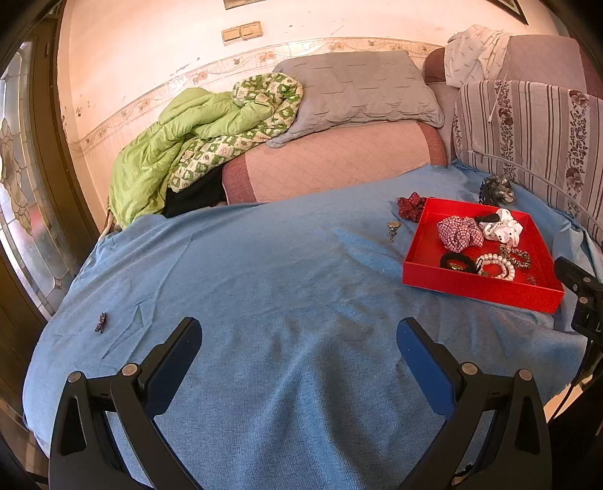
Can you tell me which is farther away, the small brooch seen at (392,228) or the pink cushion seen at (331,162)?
pink cushion
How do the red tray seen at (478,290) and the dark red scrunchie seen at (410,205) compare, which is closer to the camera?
red tray
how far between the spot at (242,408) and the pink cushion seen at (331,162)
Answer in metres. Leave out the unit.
0.68
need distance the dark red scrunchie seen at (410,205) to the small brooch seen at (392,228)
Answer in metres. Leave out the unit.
0.07
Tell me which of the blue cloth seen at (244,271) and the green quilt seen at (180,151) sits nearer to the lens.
blue cloth
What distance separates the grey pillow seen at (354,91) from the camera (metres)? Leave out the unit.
0.64
